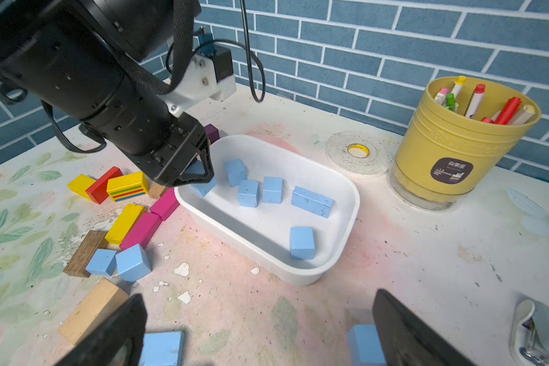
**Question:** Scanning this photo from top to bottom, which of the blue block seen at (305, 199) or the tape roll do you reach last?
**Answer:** the blue block

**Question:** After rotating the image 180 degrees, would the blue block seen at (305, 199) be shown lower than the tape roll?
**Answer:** no

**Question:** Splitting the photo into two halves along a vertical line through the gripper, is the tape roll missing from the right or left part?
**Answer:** left

